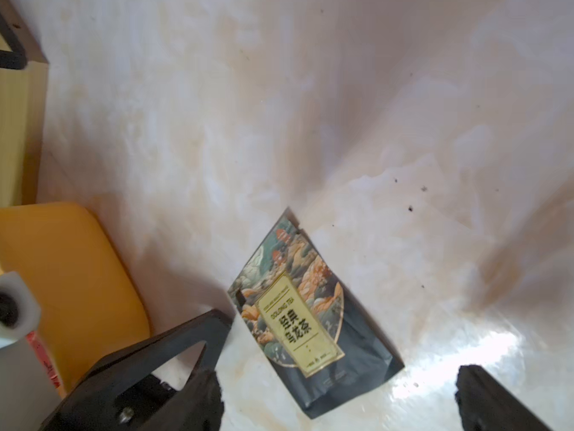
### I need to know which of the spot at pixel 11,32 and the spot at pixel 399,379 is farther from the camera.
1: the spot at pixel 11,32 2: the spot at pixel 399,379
1

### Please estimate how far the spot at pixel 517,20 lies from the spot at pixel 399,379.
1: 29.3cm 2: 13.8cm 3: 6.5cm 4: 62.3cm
2

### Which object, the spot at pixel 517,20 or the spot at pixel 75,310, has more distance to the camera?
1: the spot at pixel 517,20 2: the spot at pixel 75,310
2

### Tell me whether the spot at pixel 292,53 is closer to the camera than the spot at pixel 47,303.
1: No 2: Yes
2

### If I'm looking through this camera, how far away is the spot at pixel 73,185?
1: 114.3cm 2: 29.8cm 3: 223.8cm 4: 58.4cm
2

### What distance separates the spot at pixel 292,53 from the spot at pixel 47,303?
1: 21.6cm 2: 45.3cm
1

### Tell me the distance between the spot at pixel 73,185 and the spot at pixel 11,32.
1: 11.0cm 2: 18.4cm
1

